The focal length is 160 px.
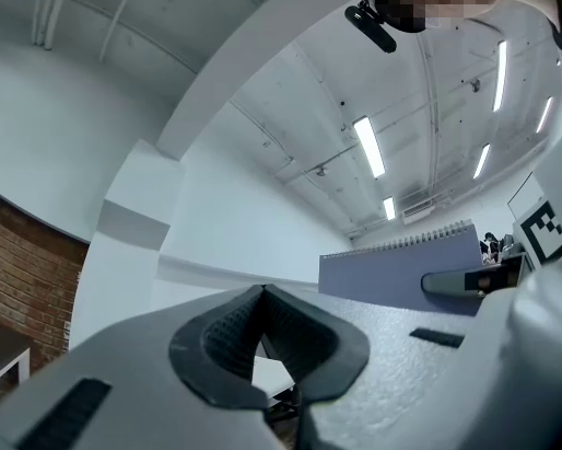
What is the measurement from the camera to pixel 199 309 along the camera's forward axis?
0.245ft

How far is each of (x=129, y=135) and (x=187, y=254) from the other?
115.1 centimetres

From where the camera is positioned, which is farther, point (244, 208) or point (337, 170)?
point (337, 170)

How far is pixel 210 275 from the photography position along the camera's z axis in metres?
1.37

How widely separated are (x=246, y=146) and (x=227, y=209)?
3.615ft

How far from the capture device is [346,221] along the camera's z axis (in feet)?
14.58

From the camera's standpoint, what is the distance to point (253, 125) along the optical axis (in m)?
1.86

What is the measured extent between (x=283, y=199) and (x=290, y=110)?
1.37 metres

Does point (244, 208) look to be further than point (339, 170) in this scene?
No

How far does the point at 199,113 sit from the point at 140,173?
548 mm

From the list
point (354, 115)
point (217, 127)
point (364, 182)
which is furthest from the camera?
point (364, 182)

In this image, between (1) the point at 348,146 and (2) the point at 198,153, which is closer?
(2) the point at 198,153

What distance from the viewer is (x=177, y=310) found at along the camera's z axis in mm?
70

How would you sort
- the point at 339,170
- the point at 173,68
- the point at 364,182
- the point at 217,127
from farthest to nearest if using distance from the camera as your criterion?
the point at 364,182 > the point at 339,170 > the point at 217,127 > the point at 173,68

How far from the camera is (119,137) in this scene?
848mm

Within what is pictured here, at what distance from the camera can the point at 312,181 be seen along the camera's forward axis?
2.78 m

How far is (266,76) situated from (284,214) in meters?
1.91

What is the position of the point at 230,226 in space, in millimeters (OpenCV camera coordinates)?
(-495, 17, 1567)

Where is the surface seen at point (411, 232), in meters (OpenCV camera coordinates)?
(4.061, 0.332, 4.572)

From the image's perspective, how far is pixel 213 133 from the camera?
1.82 metres

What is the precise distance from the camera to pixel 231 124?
1.81m

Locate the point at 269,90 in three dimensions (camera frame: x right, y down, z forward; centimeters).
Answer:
(-10.0, -166.2, 165.1)

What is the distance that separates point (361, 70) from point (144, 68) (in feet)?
8.70
